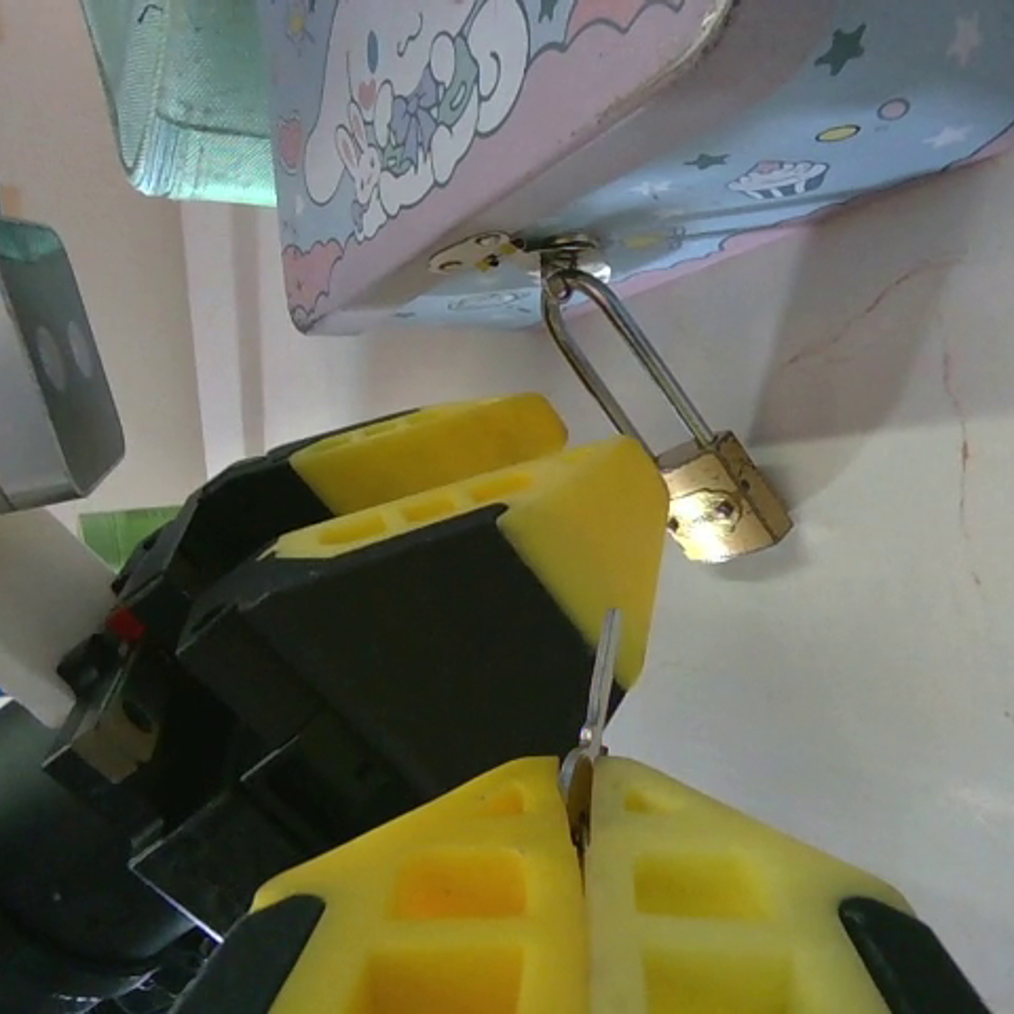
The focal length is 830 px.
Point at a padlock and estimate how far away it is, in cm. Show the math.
Location: (727, 512)
Endpoints: (541, 255), (751, 552)
Apparent size = sqrt((751 - 541)**2 + (552 - 255)**2) = 364 px
Real size ~ 7.8 cm
Distance from the camera = focal length * real size / apparent size = 830 * 7.8 / 364 = 17.8 cm
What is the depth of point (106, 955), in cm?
14.4
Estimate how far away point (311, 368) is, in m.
0.45
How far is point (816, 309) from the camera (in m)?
0.17
